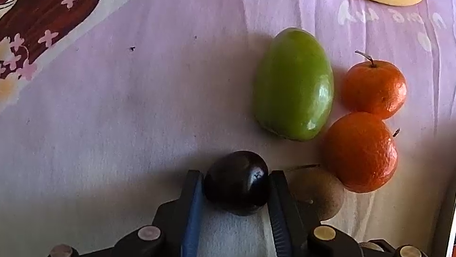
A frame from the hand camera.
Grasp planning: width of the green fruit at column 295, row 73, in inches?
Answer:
The green fruit at column 295, row 73: about 1.4 inches.
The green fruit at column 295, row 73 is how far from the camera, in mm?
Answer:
Depth: 117 millimeters.
